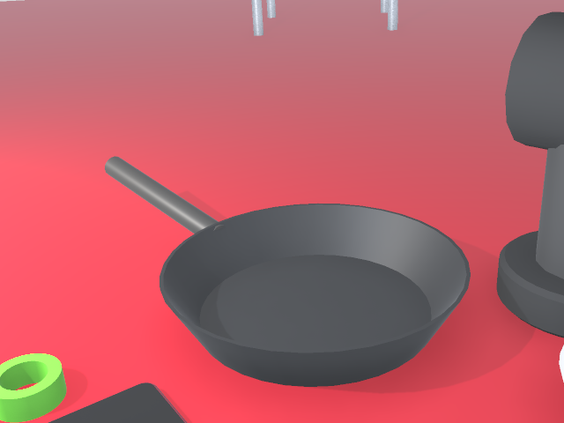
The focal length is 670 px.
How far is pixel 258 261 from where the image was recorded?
61.5cm

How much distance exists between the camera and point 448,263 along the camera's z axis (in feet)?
1.763

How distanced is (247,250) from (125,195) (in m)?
0.254

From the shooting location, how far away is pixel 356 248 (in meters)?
0.617

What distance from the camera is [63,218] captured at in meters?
0.749

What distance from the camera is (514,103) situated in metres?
0.475

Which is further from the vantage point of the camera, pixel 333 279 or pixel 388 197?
pixel 388 197

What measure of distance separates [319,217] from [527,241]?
0.185 meters

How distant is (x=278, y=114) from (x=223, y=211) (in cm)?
40.4

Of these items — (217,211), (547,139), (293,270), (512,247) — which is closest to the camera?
(547,139)

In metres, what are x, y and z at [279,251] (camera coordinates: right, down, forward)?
(-0.002, 0.038, 0.623)

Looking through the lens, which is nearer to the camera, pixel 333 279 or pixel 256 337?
pixel 256 337

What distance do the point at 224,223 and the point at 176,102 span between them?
0.664 m

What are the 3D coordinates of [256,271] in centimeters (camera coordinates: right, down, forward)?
(-2.3, 5.5, 60.1)

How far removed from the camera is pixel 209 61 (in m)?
1.580

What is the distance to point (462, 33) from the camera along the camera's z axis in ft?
5.725

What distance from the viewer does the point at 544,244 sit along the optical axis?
1.682 feet
